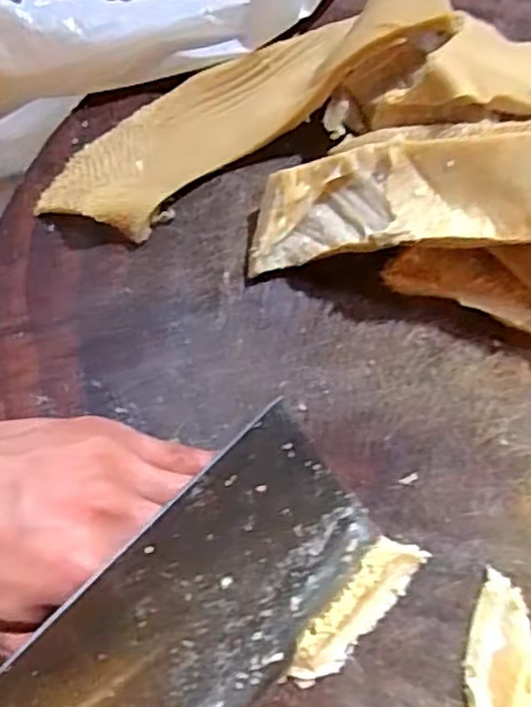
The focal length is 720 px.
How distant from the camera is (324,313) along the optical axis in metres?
0.349

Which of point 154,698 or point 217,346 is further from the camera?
point 217,346

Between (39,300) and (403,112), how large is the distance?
195 mm

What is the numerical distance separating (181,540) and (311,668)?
8.5 cm

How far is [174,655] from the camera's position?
0.887 ft

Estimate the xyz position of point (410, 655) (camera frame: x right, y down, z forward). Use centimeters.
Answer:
(6.1, 12.5, 30.8)

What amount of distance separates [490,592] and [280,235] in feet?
0.606

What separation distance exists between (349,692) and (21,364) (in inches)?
7.96

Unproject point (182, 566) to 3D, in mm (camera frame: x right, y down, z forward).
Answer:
(-30, 77, 267)

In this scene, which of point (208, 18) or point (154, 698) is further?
point (208, 18)

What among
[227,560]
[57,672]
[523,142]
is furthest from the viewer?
[523,142]

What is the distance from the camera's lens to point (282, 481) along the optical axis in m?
0.283

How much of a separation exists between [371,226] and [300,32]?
129 millimetres

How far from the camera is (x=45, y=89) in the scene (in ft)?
1.187

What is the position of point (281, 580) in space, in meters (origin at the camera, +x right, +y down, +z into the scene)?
(0.006, 0.089, 0.289)

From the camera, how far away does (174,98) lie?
1.173ft

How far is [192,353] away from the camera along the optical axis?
0.341 metres

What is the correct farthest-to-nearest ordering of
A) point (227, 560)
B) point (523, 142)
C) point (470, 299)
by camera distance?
point (470, 299) > point (523, 142) > point (227, 560)

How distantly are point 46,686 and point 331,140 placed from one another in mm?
265

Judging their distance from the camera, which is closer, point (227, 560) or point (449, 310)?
point (227, 560)

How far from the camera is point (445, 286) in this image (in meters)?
0.336

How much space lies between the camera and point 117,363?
1.109ft

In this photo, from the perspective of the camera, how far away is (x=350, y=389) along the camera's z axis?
0.340m
